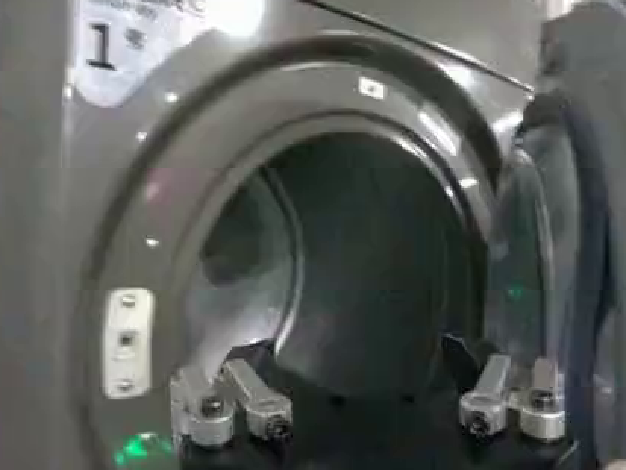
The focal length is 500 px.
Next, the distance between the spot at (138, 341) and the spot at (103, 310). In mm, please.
approximately 39 mm

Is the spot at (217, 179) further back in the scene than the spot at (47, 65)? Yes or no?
yes

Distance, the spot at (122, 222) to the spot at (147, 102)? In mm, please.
approximately 100 mm

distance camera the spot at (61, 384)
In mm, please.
approximately 398 mm

